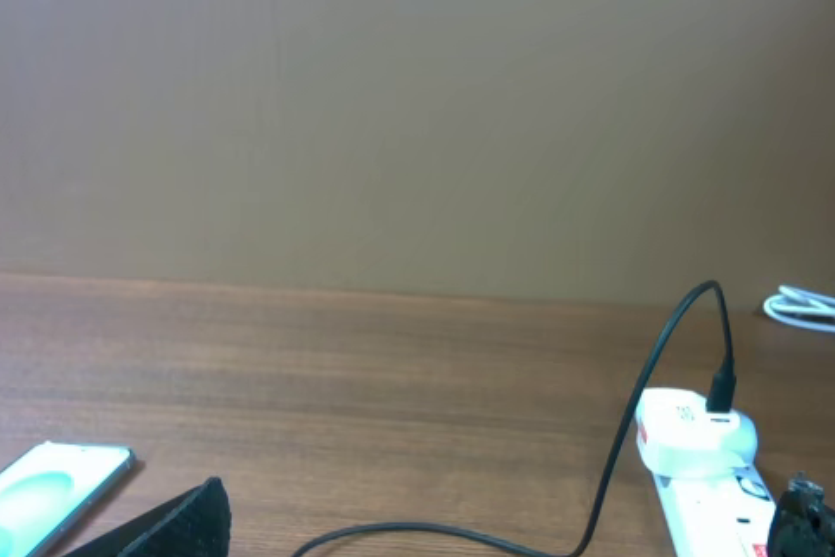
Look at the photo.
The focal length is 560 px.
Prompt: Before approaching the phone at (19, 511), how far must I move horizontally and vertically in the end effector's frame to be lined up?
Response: To center the phone at (19, 511) on the tool axis, the gripper moves 27.3 centimeters to the left and 16.3 centimeters down.

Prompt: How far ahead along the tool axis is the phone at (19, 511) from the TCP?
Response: Measured along the approach axis, the fingertips are short of the phone at (19, 511) by 16.5 centimeters.

